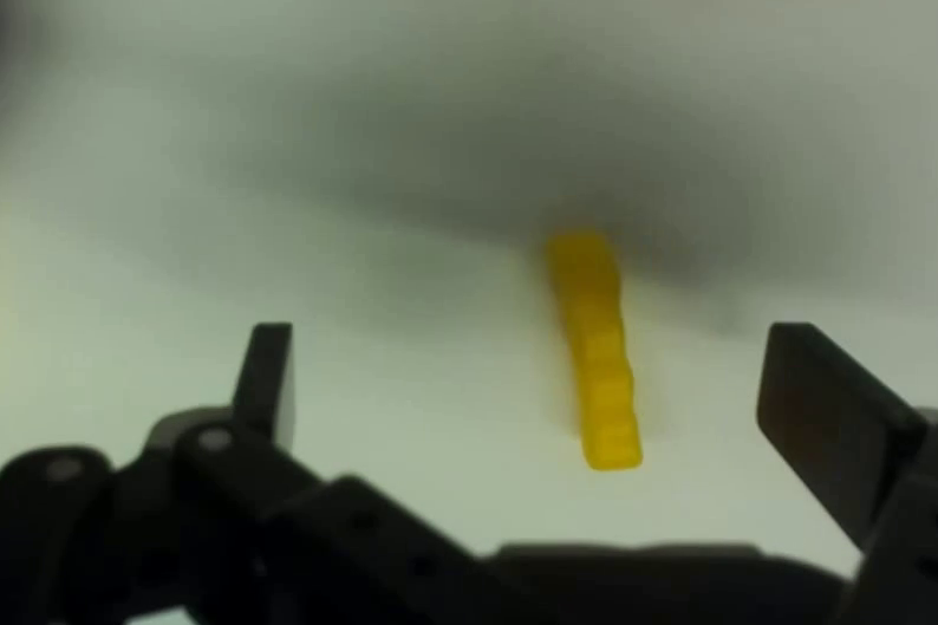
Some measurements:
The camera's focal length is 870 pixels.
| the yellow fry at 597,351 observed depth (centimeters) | 17.4 |
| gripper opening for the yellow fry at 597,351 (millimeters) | 11 |
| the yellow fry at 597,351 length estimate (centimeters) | 5.2 |
